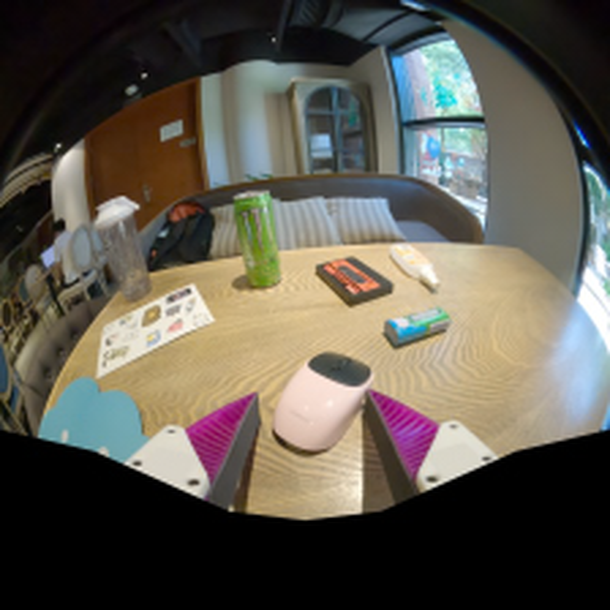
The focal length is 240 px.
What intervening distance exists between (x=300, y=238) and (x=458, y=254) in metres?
0.75

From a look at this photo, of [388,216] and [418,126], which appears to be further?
[418,126]

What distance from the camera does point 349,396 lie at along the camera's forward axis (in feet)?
0.56

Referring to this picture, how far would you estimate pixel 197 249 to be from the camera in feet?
3.54

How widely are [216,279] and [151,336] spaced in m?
0.18

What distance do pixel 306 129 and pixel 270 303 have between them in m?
2.40

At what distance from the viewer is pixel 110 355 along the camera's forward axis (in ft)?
0.89

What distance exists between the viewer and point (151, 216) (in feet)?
8.04

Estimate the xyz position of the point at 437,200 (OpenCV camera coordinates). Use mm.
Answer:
(777, -615, 1150)

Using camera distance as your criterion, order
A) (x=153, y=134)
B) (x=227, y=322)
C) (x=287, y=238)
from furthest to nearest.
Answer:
(x=153, y=134) > (x=287, y=238) > (x=227, y=322)

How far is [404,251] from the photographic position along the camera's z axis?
0.43 m

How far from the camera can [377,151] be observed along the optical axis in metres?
2.12

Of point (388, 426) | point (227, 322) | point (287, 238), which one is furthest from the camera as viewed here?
point (287, 238)

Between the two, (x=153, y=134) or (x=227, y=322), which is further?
(x=153, y=134)

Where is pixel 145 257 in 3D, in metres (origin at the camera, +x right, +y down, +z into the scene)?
(-0.860, -0.253, 1.054)

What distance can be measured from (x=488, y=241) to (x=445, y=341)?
4.197 feet

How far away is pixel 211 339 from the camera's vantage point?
0.29 meters

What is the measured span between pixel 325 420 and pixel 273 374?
3.73 inches

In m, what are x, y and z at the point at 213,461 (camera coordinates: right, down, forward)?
(-0.038, 0.065, 0.076)

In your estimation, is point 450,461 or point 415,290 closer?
point 450,461

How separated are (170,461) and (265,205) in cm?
33.3

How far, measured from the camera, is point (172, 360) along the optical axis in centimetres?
26.3

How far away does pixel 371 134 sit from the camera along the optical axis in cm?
205.3
